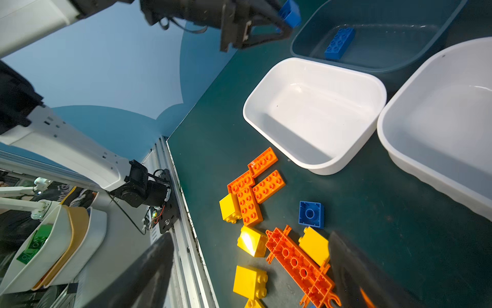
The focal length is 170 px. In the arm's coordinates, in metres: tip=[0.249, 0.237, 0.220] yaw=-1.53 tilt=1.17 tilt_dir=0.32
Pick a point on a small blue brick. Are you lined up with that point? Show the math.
Small blue brick: at (311, 210)
Where the gripper would land if lowered vertically: (328, 259)
Offset right in the picture ≈ -0.003 m
Offset up in the picture ≈ 0.058 m
Picture right, in the arm's axes = (cos(yaw), sin(yaw)) = (cos(-1.53), sin(-1.53)) = (0.041, -0.999)
Picture up, in the arm's axes = (-sin(yaw), cos(yaw)) = (0.999, 0.041)
Move = offset right × picture right + offset up × picture up = -0.003 × (0.041, -0.999) + 0.058 × (0.999, 0.041) = (0.058, 0.005) m
New position = tip + move = (0.249, 0.237) + (0.058, 0.005) = (0.307, 0.242) m
Length of the move = √(0.058² + 0.005²) = 0.058 m
Lined up (within 0.02 m)? 0.058 ≥ 0.02, so no
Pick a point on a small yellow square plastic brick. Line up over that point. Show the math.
Small yellow square plastic brick: at (252, 278)
Where the gripper would land if lowered vertically: (328, 259)
Offset right in the picture ≈ -0.108 m
Offset up in the picture ≈ -0.020 m
Picture right, in the arm's axes = (cos(yaw), sin(yaw)) = (cos(-1.53), sin(-1.53)) = (0.041, -0.999)
Picture up, in the arm's axes = (-sin(yaw), cos(yaw)) = (0.999, 0.041)
Move = offset right × picture right + offset up × picture up = -0.108 × (0.041, -0.999) + (-0.020) × (0.999, 0.041) = (-0.024, 0.107) m
New position = tip + move = (0.249, 0.237) + (-0.024, 0.107) = (0.225, 0.344) m
Length of the move = √((-0.024)² + 0.107²) = 0.110 m
Lined up before moving (within 0.02 m)? 0.110 ≥ 0.02, so no
